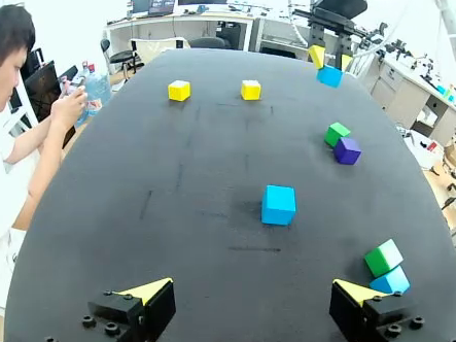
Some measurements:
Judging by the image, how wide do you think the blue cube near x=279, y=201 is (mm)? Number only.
34
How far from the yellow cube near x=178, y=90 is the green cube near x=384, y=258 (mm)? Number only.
412
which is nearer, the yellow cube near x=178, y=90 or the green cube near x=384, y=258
green cube
